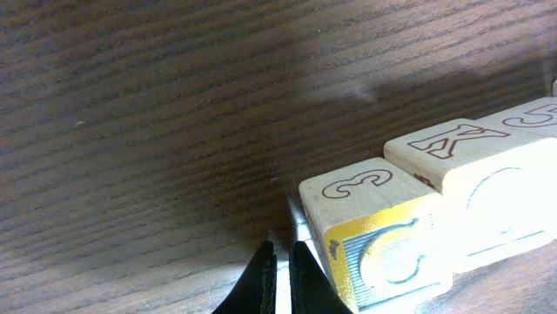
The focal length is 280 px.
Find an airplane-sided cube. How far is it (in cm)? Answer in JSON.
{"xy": [484, 162], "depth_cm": 6.5}
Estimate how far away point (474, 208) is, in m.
0.07
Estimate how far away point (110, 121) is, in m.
0.08
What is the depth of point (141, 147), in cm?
8.3
